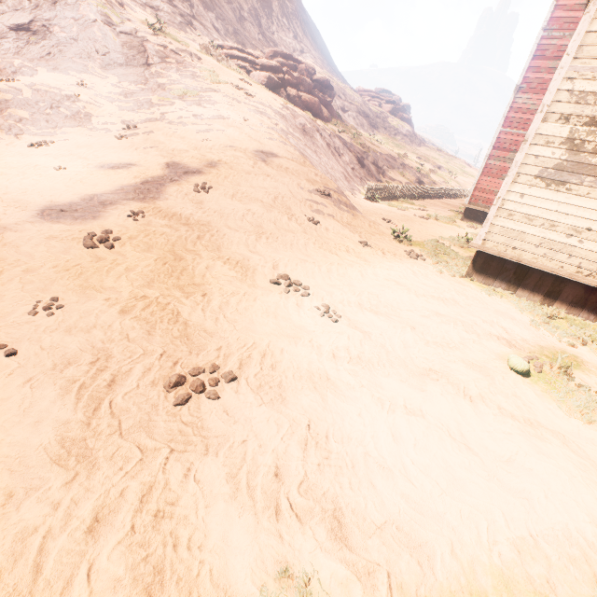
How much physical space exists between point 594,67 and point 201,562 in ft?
33.9

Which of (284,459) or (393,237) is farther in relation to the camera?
(393,237)

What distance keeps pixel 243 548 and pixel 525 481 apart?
9.81 ft

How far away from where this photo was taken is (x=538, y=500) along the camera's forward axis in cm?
302

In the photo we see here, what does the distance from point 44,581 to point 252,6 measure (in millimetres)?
66351

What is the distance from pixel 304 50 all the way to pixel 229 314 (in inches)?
2800

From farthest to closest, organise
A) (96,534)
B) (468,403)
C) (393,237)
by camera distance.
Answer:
(393,237) → (468,403) → (96,534)

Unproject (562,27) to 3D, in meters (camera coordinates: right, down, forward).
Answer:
(12.19, -12.49, 13.76)

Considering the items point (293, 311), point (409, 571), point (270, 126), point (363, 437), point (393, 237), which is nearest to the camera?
point (409, 571)

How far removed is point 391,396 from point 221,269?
3926mm

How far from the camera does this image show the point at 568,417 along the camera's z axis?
13.7 feet

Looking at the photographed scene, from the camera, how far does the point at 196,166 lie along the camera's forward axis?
35.3 feet

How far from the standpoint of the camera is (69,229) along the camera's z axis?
623 cm

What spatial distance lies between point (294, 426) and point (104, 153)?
12.3m

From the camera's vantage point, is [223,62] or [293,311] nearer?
[293,311]

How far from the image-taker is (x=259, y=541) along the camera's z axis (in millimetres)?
2248

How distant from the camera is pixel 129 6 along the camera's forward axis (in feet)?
68.6

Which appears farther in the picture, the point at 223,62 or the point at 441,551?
the point at 223,62

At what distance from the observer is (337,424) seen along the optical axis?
335 centimetres

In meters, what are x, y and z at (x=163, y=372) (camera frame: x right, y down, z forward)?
(-1.56, 0.86, 3.46)

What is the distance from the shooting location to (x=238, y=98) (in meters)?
16.6

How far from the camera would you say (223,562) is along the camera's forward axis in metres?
2.07

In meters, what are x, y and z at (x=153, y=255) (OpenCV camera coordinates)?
(-2.87, -0.86, 5.91)
